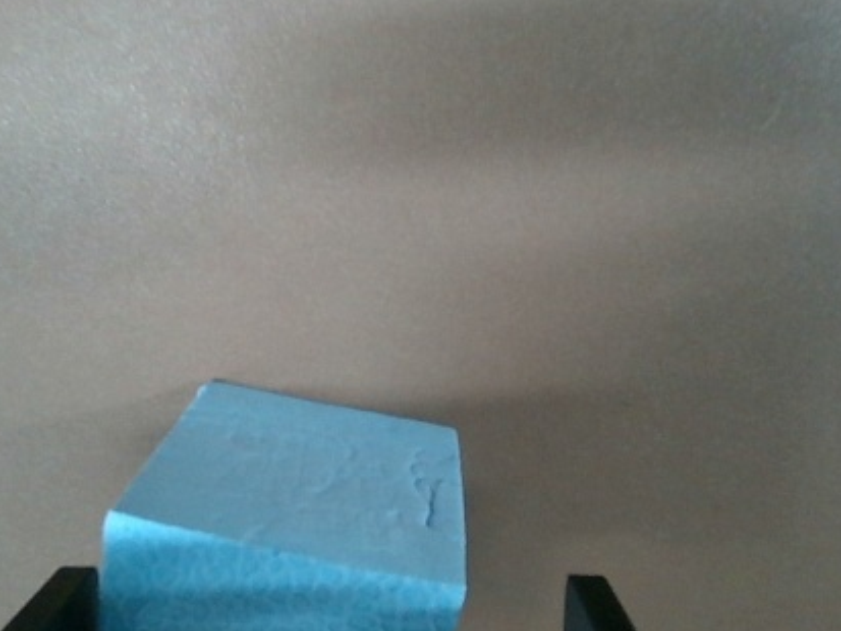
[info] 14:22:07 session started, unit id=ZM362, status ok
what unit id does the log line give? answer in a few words unit id ZM362
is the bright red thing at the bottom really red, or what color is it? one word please blue
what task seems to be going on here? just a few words picking up or placing a block
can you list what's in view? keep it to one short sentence there's a blue block, two dark gripper tips and a plain brownish-grey surface.
